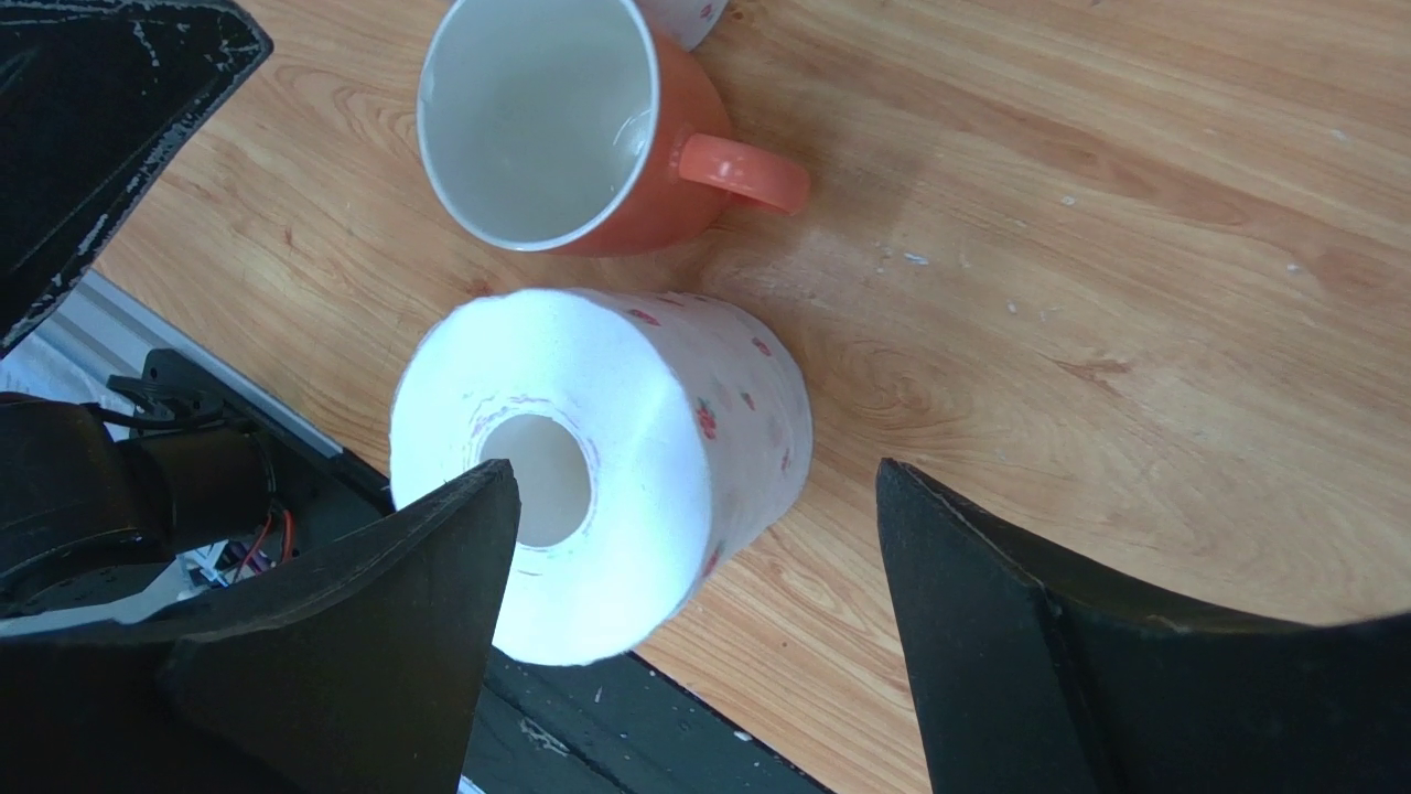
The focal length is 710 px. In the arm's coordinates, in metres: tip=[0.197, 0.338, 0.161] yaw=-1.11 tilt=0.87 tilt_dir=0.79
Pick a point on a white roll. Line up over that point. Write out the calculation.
White roll: pixel (598, 471)
Where the gripper would land: (831, 412)
Offset right in the image ≈ -0.039 m
Offset up in the image ≈ -0.005 m
Image right, in the arm's axes = (cos(yaw), sin(yaw)) = (cos(-1.11), sin(-1.11)) = (0.445, -0.896)
Image up, in the arm's axes = (-sin(yaw), cos(yaw)) = (0.896, 0.445)
Move = offset right * image right + offset up * image up = -0.039 * (0.445, -0.896) + (-0.005) * (0.896, 0.445) = (-0.022, 0.033) m
New position = tip + move = (0.197, 0.338) + (-0.022, 0.033) = (0.175, 0.371) m
Distance to move = sqrt((-0.022)^2 + 0.033^2) = 0.040 m
Lined up before the move (within 0.02 m)? 0.040 >= 0.02, so no
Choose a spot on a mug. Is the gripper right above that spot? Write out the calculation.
Mug: pixel (538, 125)
Where the gripper would land: (831, 412)
Offset right in the image ≈ -0.093 m
Offset up in the image ≈ 0.108 m
Image right, in the arm's axes = (cos(yaw), sin(yaw)) = (cos(-1.11), sin(-1.11)) = (0.445, -0.896)
Image up, in the arm's axes = (-sin(yaw), cos(yaw)) = (0.896, 0.445)
Move = offset right * image right + offset up * image up = -0.093 * (0.445, -0.896) + 0.108 * (0.896, 0.445) = (0.055, 0.131) m
New position = tip + move = (0.197, 0.338) + (0.055, 0.131) = (0.252, 0.469) m
Distance to move = sqrt(0.055^2 + 0.131^2) = 0.142 m
Lined up (within 0.02 m)? 0.142 >= 0.02, so no
